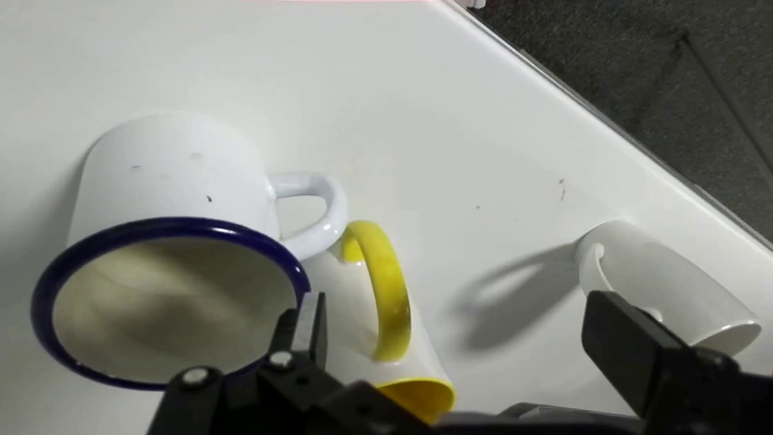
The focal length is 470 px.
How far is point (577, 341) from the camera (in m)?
0.465
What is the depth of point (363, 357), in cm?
21.8
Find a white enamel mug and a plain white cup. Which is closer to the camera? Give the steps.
White enamel mug: pixel (177, 176), depth ~ 16.4 cm
Plain white cup: pixel (672, 280), depth ~ 28.8 cm
Comparison: 16.4 < 28.8
Answer: white enamel mug
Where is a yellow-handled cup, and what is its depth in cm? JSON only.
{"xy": [351, 325], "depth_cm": 23.1}
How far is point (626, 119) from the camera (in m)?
1.515
